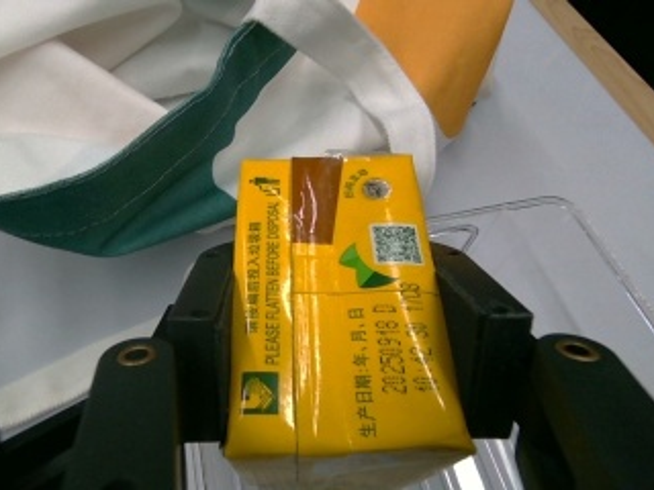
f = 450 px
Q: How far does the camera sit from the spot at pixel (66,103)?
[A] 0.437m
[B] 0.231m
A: [B] 0.231m
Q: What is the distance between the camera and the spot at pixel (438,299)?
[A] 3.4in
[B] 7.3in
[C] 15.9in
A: [A] 3.4in
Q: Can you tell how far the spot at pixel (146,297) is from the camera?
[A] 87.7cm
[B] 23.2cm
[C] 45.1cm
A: [B] 23.2cm
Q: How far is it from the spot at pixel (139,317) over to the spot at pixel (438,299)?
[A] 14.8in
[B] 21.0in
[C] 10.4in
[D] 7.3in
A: [D] 7.3in
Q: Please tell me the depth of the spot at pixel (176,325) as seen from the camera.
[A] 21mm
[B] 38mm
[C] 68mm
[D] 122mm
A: [C] 68mm
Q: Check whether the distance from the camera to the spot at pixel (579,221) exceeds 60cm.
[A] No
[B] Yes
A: [A] No
